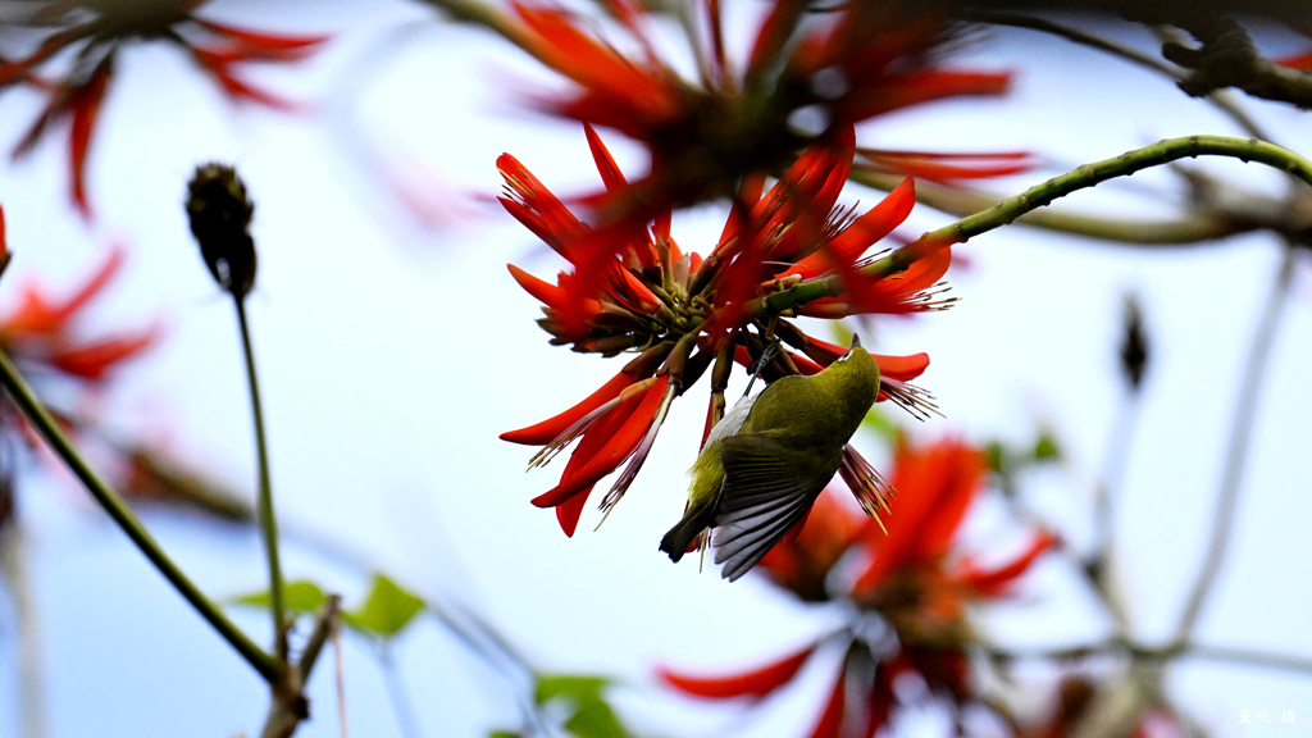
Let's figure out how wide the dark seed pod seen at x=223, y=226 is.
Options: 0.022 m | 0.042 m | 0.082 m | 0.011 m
0.022 m

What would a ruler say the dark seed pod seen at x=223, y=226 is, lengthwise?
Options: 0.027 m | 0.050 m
0.050 m

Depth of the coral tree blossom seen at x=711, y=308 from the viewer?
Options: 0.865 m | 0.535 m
0.535 m

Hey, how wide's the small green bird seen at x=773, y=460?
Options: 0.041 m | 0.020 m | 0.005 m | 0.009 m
0.041 m

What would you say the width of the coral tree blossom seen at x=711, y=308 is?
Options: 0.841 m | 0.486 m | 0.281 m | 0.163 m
0.163 m

